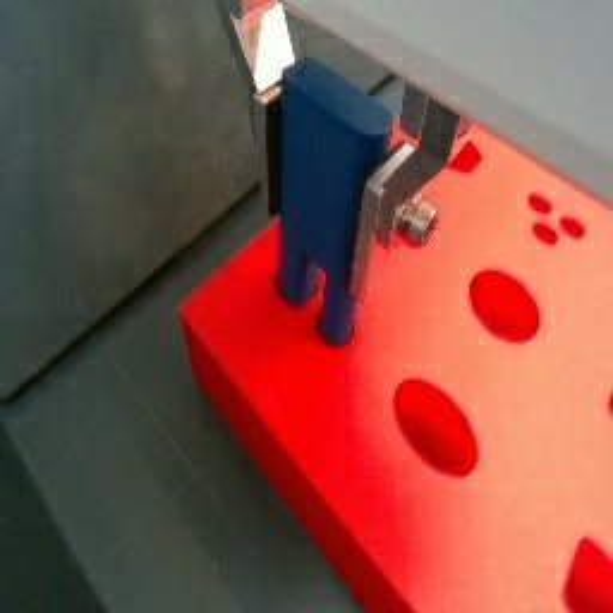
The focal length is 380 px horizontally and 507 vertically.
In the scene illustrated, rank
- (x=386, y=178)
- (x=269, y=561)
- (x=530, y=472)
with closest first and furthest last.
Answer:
(x=386, y=178), (x=530, y=472), (x=269, y=561)

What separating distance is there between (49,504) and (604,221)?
0.321 meters

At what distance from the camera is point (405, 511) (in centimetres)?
13.6

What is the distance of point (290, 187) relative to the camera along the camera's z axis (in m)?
0.138

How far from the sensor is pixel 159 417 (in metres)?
0.198

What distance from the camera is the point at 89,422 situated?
0.194 m

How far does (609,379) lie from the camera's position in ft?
0.555

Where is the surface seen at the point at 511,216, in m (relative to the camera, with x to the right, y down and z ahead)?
(0.124, -0.040, 0.217)

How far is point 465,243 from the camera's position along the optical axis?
0.203 metres

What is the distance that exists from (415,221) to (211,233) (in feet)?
0.606

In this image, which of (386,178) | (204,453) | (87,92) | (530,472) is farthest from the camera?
(87,92)

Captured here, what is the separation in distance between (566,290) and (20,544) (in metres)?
0.261

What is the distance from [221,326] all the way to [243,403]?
2.8cm

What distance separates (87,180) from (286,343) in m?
0.142

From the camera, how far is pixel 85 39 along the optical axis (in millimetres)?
210

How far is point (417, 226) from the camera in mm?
106

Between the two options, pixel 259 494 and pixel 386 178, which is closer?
pixel 386 178

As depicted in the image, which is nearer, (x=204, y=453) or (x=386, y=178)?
(x=386, y=178)

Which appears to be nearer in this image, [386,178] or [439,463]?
[386,178]

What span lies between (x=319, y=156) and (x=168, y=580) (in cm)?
14.8

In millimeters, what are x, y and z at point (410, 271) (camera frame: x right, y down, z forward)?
(57, -14, 191)

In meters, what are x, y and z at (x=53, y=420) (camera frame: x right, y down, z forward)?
(-0.128, 0.044, 0.194)

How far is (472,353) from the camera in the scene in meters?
0.171
